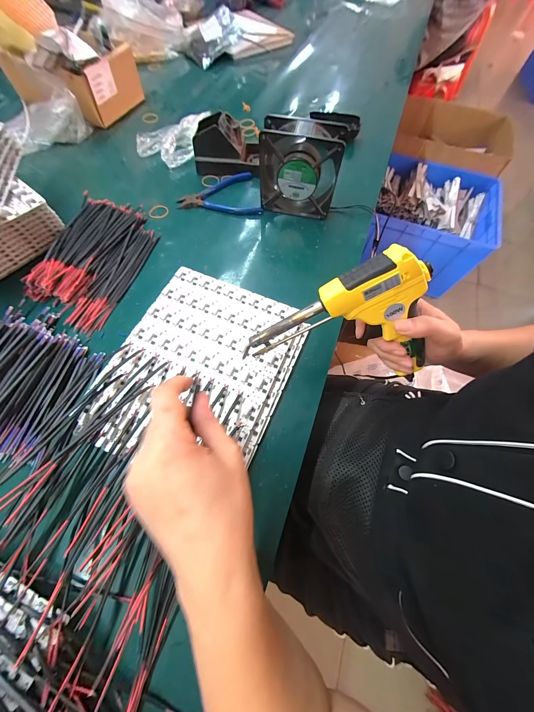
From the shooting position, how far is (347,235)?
41.6 centimetres

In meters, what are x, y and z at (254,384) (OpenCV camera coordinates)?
(-0.015, 0.034, 0.290)

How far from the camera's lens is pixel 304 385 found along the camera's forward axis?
12.19 inches

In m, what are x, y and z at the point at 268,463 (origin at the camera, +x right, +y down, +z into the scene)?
(0.002, 0.122, 0.273)

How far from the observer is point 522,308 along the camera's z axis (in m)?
1.602

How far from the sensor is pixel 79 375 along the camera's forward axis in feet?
0.991

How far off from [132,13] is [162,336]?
0.972 m

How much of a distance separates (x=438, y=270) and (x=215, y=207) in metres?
1.227

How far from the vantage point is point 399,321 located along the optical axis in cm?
23.2

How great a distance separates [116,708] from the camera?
193 mm

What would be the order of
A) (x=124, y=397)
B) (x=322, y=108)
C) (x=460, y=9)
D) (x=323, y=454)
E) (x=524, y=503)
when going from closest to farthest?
(x=524, y=503) < (x=124, y=397) < (x=323, y=454) < (x=322, y=108) < (x=460, y=9)

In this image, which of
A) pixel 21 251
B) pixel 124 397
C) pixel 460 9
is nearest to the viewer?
pixel 124 397

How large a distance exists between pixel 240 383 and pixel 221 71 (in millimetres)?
938

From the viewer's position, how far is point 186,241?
40.8 centimetres

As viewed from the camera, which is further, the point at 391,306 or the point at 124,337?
the point at 124,337

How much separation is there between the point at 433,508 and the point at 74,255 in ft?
1.722

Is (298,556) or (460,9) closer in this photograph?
(298,556)

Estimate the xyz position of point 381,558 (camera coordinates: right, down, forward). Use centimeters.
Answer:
(11.4, 20.0, 23.9)

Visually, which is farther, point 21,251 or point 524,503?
point 21,251

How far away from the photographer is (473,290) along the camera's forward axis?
151.9 cm

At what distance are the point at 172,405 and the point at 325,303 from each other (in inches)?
6.06

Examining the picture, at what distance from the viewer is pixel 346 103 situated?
607 millimetres

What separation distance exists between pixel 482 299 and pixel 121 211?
2.013 meters
